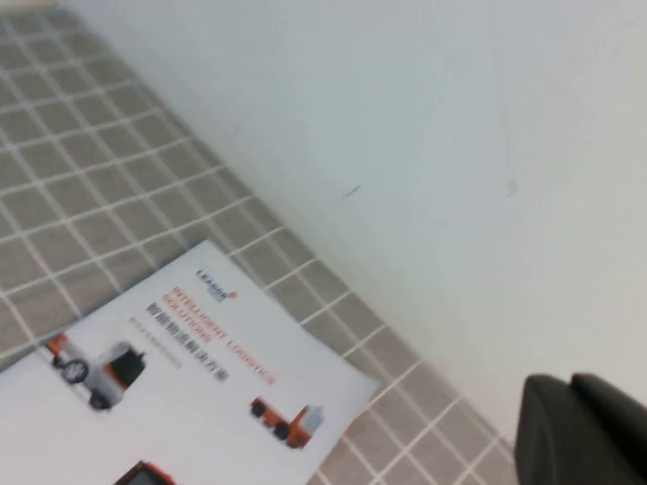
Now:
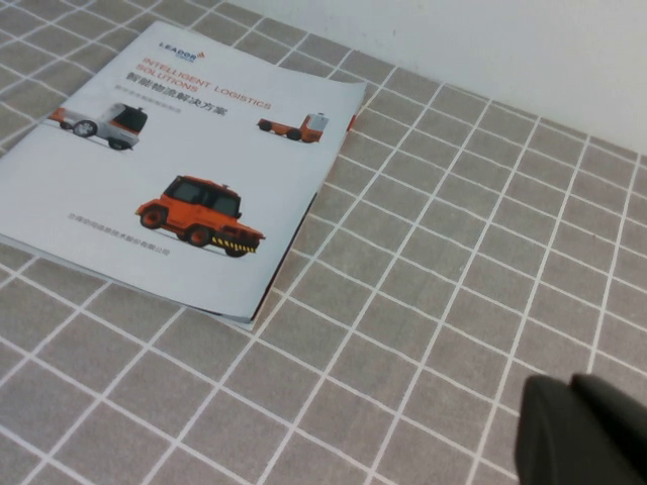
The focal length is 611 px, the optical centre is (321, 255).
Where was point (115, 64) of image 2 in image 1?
[145, 286]
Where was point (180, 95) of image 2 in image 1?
[190, 344]
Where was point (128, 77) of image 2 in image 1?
[149, 308]
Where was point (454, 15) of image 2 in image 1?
[488, 354]
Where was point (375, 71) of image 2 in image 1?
[397, 360]
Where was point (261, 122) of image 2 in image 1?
[255, 402]
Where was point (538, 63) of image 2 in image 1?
hidden
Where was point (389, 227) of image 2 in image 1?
out of view
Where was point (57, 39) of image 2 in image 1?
[101, 235]
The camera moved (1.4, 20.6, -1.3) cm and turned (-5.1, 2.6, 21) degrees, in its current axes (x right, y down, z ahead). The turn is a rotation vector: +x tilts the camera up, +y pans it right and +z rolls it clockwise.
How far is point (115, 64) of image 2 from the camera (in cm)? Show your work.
Match in image 1: (145, 286)
Lens distortion: small
With the camera's turn undone = (145, 286) rotated by (5.1, -2.6, -21) degrees = (129, 299)
Shift in y = 299 − 64 = 235 px
Pixels from centre = 299 − 255 = 44 px
Depth = (focal length × move down − pixels from centre × move ahead) / shift = (611 × 20.6 − 44 × (-1.3)) / 235 = (12586.6 − (-57.2)) / 235 = 12643.8 / 235 = 53.8 cm
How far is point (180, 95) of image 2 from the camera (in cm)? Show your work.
Match in image 1: (190, 344)
Lens distortion: small
With the camera's turn undone = (190, 344) rotated by (5.1, -2.6, -21) degrees = (194, 337)
Shift in y = 337 − 95 = 242 px
Pixels from centre = 337 − 255 = 82 px
Depth = (focal length × move down − pixels from centre × move ahead) / shift = (611 × 20.6 − 82 × (-1.3)) / 242 = (12586.6 − (-106.6)) / 242 = 12693.2 / 242 = 52.5 cm
